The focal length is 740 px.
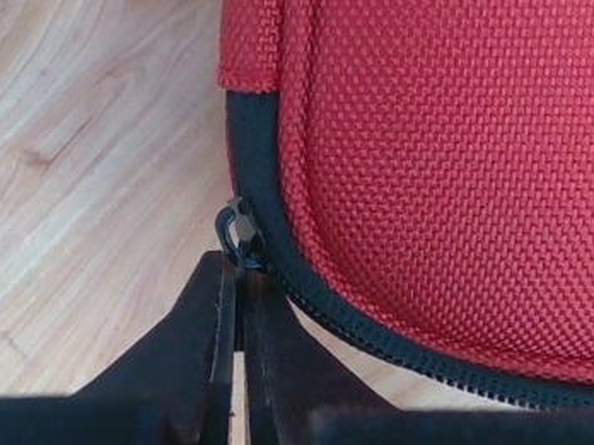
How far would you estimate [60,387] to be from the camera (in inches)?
9.68

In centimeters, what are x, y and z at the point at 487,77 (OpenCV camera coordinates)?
(2.8, -2.2, 11.1)

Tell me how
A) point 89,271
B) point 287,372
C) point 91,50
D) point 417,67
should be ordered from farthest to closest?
point 89,271 → point 91,50 → point 417,67 → point 287,372

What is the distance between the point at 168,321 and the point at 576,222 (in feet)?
0.21

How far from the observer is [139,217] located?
0.23 m

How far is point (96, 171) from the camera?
22.1cm

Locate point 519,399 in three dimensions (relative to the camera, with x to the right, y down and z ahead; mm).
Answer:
(36, 28, 123)

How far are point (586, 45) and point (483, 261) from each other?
1.40 inches

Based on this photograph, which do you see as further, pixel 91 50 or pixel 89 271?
pixel 89 271

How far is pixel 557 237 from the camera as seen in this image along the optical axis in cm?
11.6

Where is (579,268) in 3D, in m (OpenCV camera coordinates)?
(0.043, 0.007, 0.117)

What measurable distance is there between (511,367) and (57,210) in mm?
153

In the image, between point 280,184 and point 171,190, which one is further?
point 171,190

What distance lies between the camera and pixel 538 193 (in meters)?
0.11

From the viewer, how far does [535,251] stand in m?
0.12

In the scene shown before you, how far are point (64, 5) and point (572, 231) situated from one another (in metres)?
0.15

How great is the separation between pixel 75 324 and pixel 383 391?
0.335 ft

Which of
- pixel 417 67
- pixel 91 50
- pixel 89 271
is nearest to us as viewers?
pixel 417 67

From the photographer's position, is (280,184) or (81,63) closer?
(280,184)

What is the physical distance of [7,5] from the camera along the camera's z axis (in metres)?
0.20

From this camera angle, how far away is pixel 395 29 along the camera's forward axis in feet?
0.36

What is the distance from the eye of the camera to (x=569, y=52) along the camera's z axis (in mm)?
110
